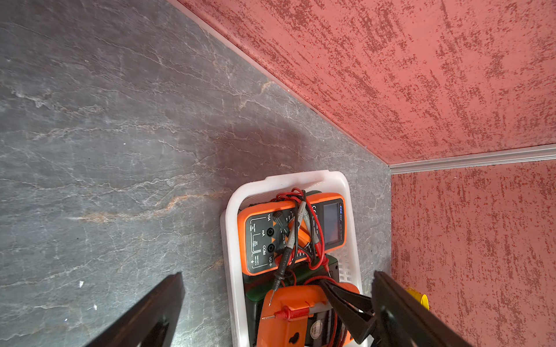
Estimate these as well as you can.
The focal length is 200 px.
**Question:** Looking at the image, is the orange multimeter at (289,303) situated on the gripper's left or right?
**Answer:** I'd say right.

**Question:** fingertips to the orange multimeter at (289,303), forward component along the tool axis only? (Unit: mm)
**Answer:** That'd be 74 mm.

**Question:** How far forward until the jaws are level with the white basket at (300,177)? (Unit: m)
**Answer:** About 0.193 m, forward only.

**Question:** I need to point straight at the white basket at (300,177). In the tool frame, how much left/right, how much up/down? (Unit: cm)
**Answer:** You'd move 3.7 cm right and 4.9 cm down.

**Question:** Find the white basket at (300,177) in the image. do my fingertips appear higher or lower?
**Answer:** In the image, the fingertips appear lower than the white basket at (300,177).

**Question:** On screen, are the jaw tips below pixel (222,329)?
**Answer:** No.

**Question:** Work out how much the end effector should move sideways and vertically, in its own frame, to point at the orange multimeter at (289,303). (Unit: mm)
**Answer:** Move 15 mm right and 138 mm down.

